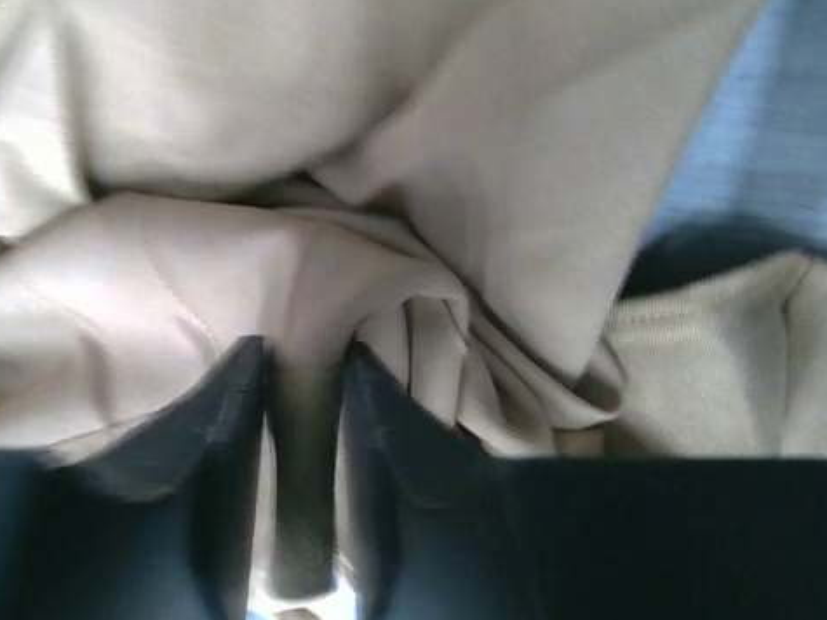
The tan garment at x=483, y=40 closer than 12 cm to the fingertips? Yes.
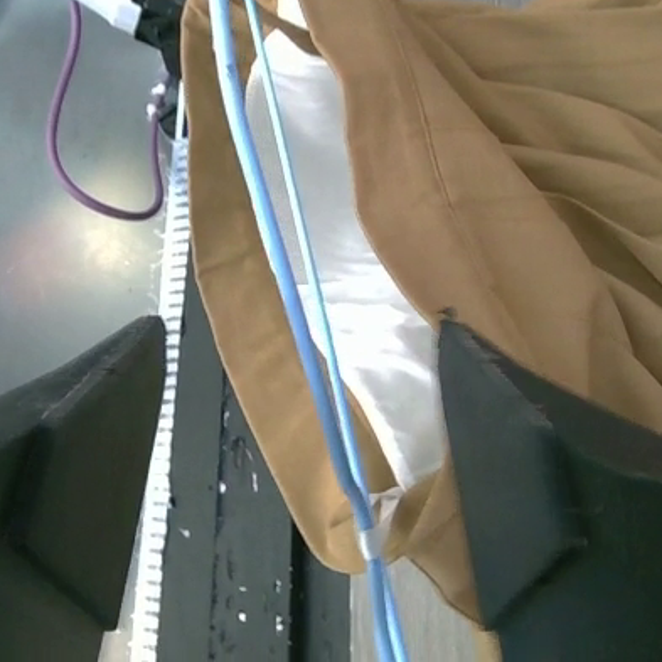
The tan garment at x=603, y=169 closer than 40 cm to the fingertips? Yes.
